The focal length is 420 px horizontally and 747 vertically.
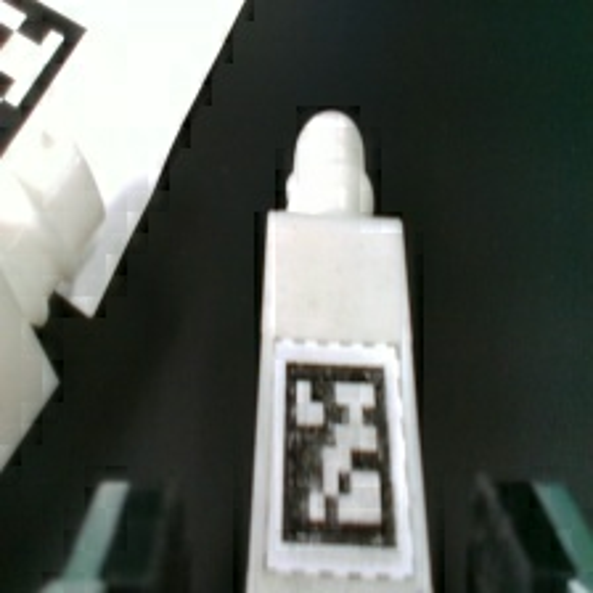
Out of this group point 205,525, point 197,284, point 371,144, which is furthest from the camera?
point 371,144

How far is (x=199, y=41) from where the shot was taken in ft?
0.530

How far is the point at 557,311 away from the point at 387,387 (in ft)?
0.248

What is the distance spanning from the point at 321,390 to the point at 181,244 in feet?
0.215

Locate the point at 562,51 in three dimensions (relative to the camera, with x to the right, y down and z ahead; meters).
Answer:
(0.107, -0.055, 0.171)

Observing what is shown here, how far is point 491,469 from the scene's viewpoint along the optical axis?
0.359ft

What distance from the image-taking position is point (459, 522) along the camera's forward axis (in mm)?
104

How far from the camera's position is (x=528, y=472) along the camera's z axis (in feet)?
0.359

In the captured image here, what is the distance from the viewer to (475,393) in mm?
116

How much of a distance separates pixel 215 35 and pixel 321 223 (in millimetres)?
92

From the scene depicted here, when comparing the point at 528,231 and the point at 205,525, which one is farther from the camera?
the point at 528,231

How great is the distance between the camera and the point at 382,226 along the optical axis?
0.095m

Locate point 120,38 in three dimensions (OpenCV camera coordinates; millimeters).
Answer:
(-69, -54, 160)

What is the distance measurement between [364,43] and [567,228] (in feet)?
0.267

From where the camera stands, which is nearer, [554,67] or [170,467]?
[170,467]

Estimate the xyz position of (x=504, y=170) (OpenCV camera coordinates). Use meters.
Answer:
(0.071, -0.024, 0.146)

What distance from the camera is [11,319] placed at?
9.5cm

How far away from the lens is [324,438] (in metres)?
0.078

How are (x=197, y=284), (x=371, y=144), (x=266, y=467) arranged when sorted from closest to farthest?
(x=266, y=467) < (x=197, y=284) < (x=371, y=144)

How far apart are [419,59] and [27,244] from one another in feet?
0.448

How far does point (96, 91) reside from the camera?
0.150m

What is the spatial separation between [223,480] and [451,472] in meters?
0.058

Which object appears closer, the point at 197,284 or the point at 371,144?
the point at 197,284
